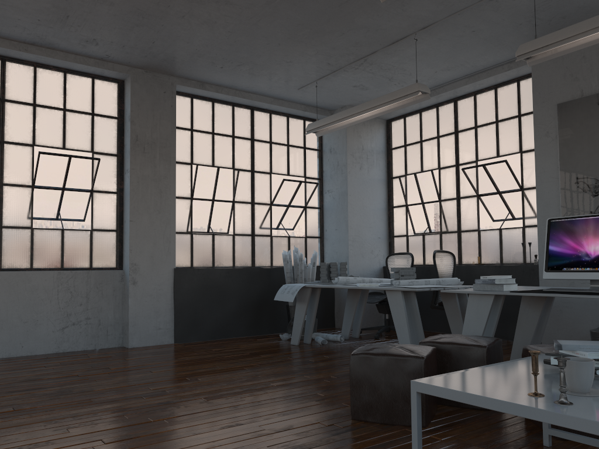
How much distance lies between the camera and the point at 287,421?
3013 millimetres

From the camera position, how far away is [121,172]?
20.2 feet

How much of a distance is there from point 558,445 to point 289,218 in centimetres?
563

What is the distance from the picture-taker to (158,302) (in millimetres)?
6125

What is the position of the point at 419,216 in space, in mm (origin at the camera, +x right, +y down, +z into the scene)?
(1762, -336, 7600)

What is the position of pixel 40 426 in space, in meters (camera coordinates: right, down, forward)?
(-1.48, 1.07, 2.96)

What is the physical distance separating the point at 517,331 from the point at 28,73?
5.64 meters

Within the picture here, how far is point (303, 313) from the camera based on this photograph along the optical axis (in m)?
5.88

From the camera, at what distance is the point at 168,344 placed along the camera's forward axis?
6164 mm

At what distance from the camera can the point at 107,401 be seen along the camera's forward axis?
350 centimetres

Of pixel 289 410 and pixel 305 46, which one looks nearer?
pixel 289 410

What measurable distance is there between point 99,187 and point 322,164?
3352mm

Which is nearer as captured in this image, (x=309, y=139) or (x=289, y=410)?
(x=289, y=410)

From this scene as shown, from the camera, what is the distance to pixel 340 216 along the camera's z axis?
25.1 feet

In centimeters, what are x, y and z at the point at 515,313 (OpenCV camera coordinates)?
(254, 88, 610)

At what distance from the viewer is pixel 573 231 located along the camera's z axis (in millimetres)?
3854

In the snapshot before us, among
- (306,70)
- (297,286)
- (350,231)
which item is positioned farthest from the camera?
(350,231)

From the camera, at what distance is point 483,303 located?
4007mm

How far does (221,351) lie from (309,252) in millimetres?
2607

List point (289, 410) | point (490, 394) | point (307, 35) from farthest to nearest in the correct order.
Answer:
point (307, 35) → point (289, 410) → point (490, 394)

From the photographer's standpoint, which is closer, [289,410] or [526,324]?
[289,410]

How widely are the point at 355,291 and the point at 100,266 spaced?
9.93ft

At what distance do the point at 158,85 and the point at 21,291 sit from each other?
111 inches
